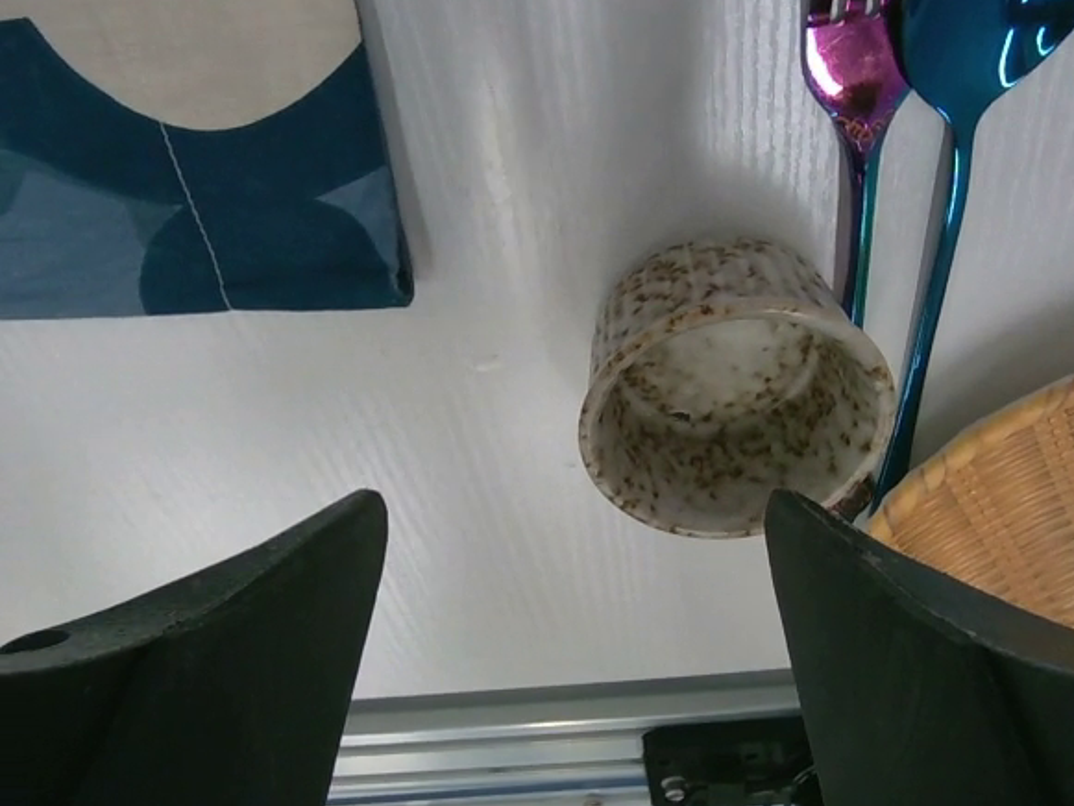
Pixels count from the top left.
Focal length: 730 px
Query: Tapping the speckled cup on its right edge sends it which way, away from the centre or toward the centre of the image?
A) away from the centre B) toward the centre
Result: B
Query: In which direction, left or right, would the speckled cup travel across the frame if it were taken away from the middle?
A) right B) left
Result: A
